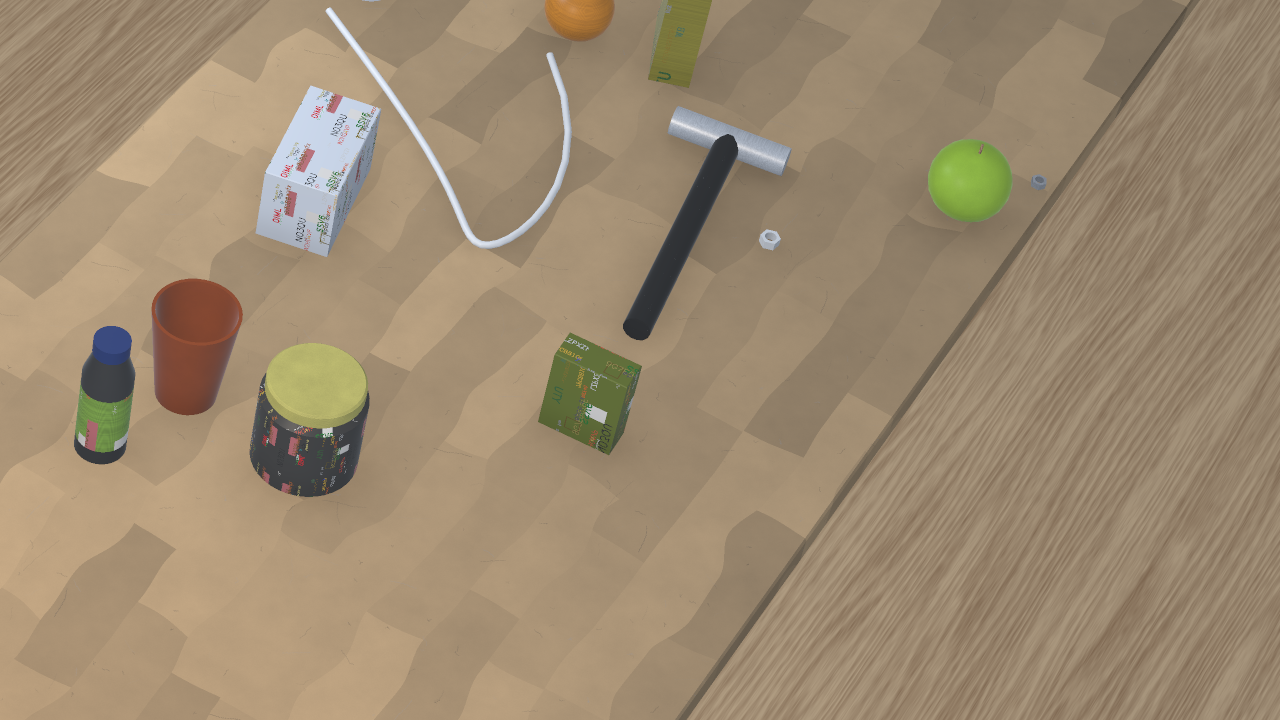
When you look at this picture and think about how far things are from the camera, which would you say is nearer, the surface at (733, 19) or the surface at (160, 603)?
the surface at (160, 603)

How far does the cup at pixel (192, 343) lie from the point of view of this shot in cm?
297 cm

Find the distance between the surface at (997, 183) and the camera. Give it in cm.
333 cm

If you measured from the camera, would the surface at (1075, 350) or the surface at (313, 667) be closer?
the surface at (313, 667)

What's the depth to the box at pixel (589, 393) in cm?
306 cm

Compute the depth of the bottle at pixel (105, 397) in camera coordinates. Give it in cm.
293 cm

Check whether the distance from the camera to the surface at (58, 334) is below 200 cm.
no

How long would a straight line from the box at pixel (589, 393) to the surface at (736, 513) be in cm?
16 cm

